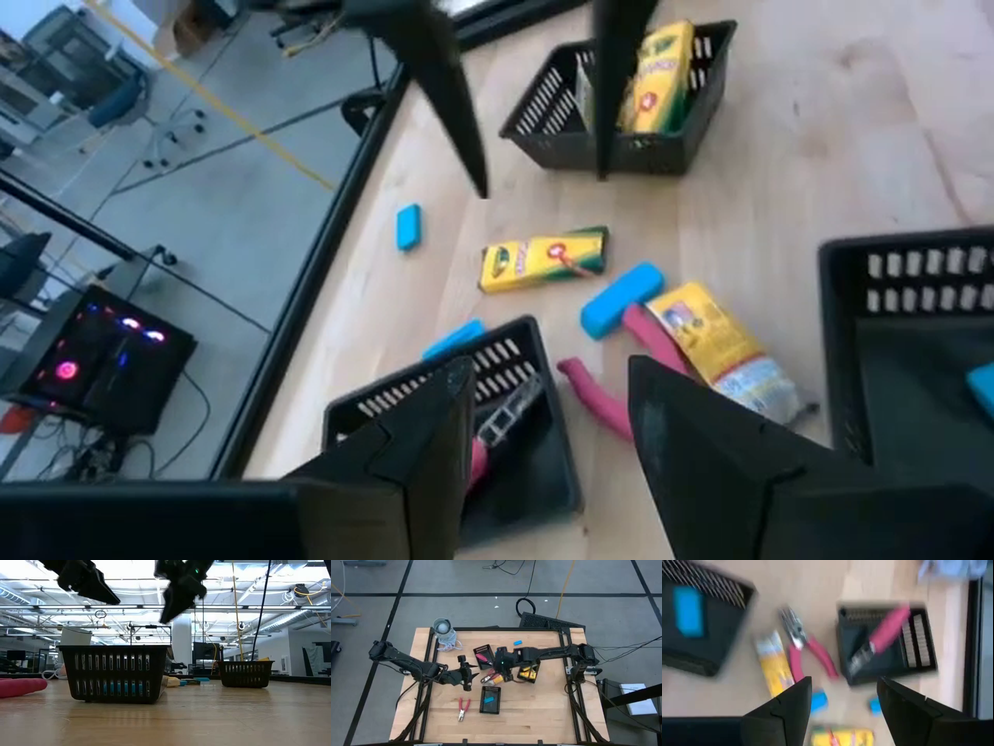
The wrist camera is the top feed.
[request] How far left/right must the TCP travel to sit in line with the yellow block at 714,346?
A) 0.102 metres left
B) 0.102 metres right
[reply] B)
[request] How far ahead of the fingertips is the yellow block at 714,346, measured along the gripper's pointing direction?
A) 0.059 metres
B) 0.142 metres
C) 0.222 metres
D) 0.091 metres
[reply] B)
